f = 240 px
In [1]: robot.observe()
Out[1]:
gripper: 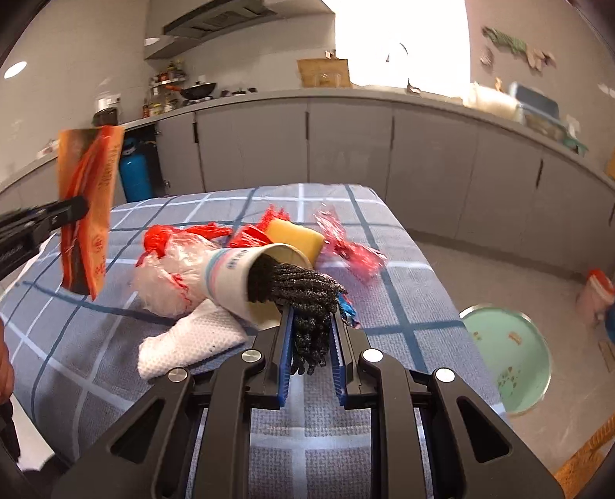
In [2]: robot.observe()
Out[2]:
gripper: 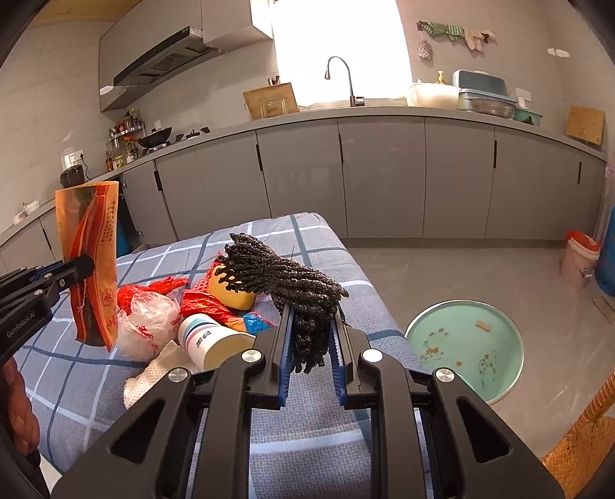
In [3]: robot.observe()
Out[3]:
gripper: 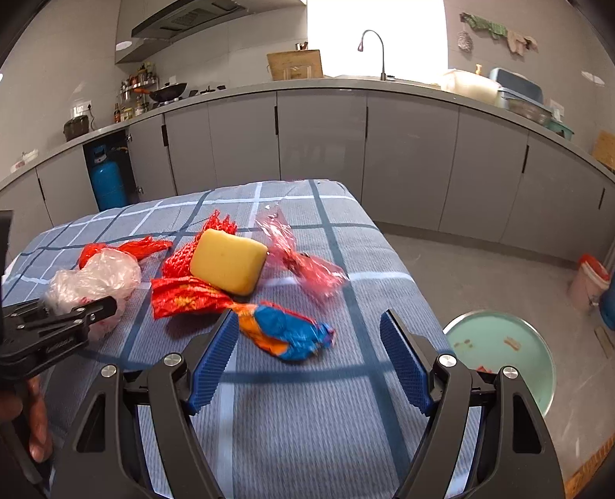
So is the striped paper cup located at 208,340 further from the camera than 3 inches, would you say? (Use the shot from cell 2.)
yep
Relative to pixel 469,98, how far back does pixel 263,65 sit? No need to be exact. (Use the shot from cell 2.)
~19 inches
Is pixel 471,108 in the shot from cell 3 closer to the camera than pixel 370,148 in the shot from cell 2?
yep
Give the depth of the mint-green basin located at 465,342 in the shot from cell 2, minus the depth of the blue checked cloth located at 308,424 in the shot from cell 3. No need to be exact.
11 inches
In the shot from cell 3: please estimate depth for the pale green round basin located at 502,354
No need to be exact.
~11 inches
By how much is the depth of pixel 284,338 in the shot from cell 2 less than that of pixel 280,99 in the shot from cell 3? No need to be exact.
35 inches
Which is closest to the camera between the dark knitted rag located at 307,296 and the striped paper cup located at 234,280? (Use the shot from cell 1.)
the dark knitted rag
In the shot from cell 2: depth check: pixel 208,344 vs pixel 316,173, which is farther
pixel 316,173
